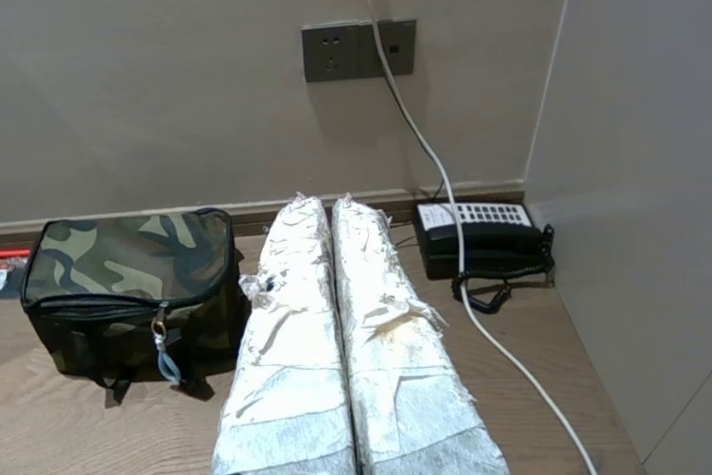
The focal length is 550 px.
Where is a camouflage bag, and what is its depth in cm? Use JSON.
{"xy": [131, 300], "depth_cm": 79.7}
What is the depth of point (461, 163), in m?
1.018
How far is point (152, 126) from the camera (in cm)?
95.8
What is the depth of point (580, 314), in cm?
86.6
